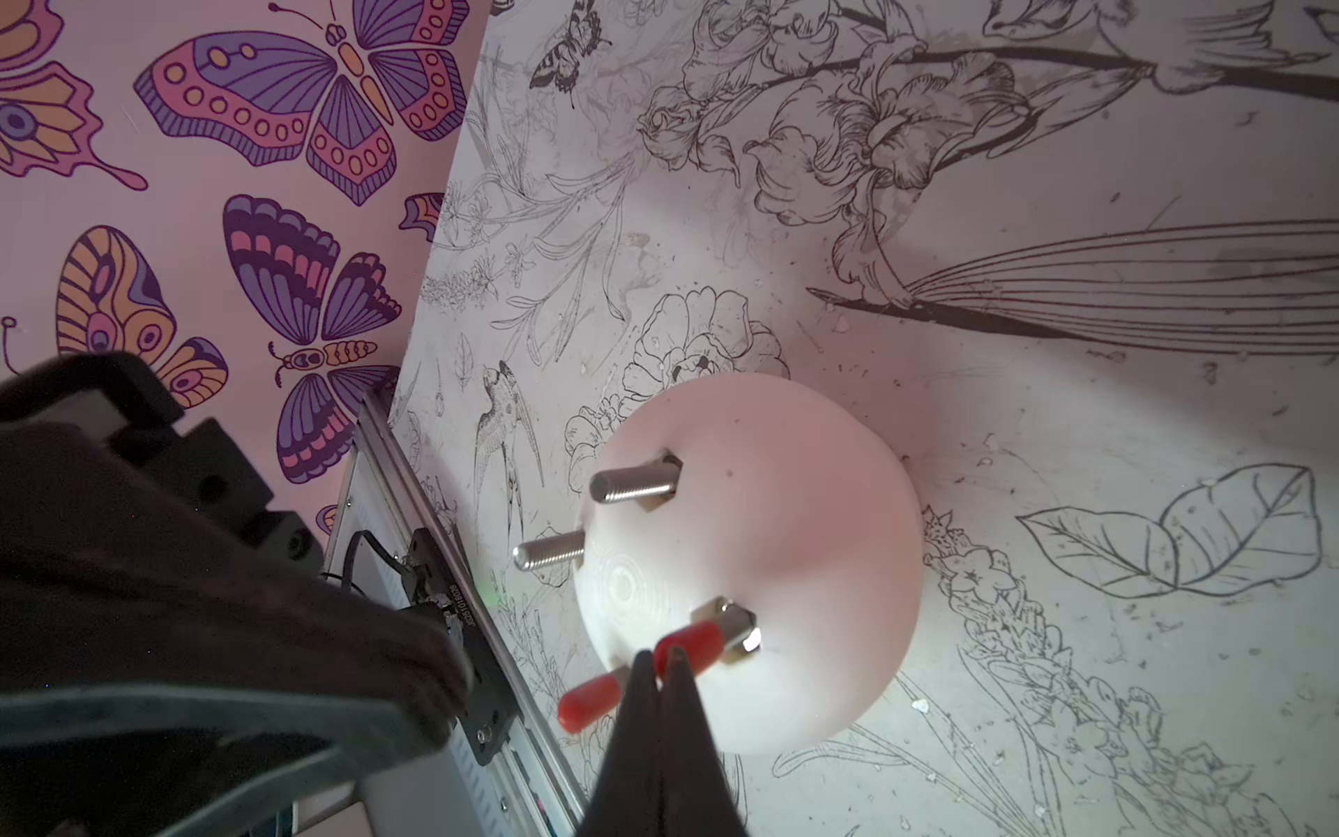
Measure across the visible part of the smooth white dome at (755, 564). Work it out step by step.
True size ~ 10.9 cm
Opposite edges: (546, 538), (921, 585)
Size in the image = sqrt((921 - 546)**2 + (585 - 538)**2) = 378 px
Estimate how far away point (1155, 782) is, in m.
0.145
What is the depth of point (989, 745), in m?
0.173
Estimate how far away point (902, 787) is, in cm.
19.1
